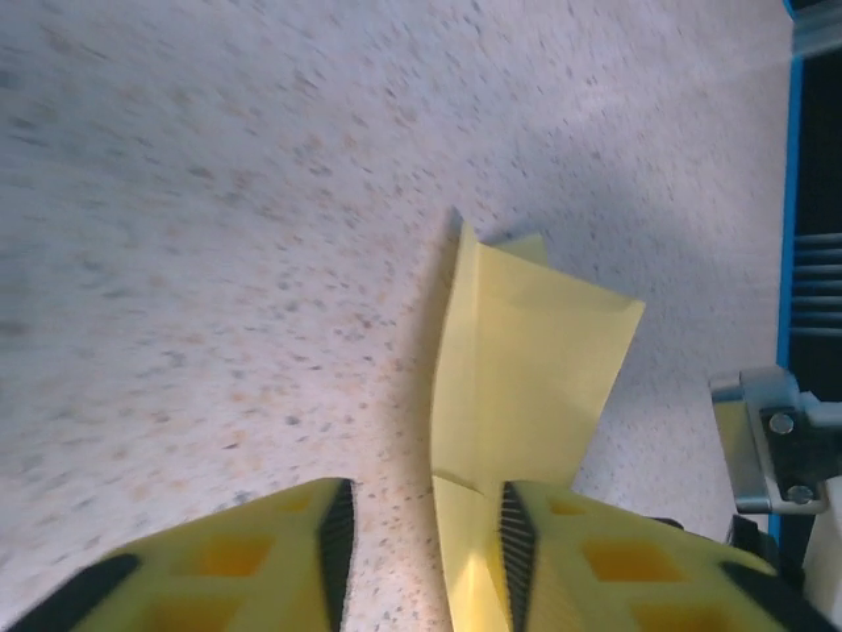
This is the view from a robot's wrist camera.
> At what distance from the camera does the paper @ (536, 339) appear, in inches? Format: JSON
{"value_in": 7.8}
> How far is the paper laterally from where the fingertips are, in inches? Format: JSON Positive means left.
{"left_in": -1.6}
